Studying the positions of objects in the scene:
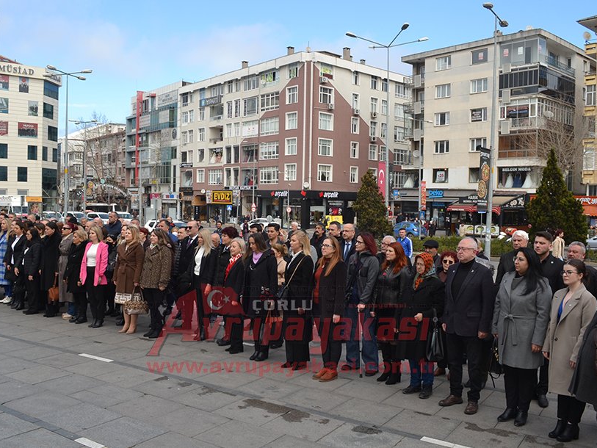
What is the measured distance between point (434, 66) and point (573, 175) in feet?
53.3

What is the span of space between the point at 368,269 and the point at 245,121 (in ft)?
190

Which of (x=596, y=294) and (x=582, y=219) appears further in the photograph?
(x=582, y=219)

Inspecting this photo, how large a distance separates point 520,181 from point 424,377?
44.5 m

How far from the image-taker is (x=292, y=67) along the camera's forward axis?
58.2m

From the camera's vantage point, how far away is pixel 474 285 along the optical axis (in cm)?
606

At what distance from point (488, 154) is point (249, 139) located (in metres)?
45.2

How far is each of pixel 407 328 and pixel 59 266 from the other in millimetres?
7409

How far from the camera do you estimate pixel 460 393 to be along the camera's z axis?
635 cm

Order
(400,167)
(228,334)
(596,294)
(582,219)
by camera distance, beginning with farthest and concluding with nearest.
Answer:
(400,167), (582,219), (228,334), (596,294)

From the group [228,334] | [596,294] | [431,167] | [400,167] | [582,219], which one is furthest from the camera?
[400,167]

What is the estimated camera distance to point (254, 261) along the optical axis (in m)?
8.32

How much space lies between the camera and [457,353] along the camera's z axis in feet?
20.6

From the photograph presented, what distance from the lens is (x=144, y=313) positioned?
379 inches

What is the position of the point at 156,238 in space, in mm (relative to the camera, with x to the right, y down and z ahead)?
(-2396, 242, 9354)

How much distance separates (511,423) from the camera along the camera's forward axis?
579cm

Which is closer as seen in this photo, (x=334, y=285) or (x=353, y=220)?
(x=334, y=285)

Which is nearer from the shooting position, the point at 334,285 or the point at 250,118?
the point at 334,285

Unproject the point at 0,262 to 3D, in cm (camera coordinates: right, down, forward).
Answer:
(-674, 87, 1244)

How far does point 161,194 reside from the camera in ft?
251

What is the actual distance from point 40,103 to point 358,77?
39214mm

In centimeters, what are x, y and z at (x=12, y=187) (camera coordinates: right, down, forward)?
(-3452, -439, 6654)

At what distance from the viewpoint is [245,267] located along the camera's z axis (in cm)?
839
